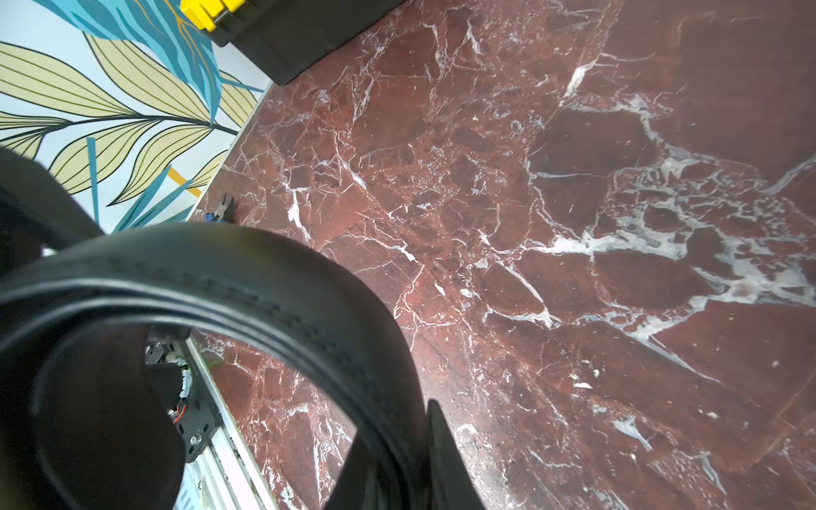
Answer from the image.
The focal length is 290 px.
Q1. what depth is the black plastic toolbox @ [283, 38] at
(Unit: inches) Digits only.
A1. 16.9

